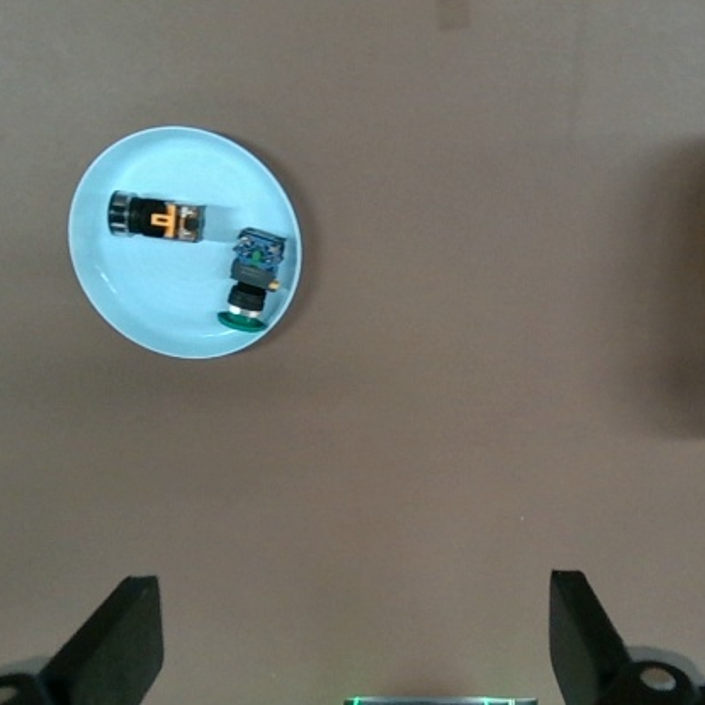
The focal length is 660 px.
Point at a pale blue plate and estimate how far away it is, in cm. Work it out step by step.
Position in the image: (160, 291)
Edges: (70, 242), (299, 242)
Apparent size = 299 - 70 = 229 px
True size ≈ 18.3 cm
Depth = focal length · true size / apparent size = 660 · 18.3 / 229 = 52.7 cm
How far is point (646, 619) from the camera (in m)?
0.637
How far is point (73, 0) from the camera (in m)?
0.487
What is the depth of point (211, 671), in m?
0.666
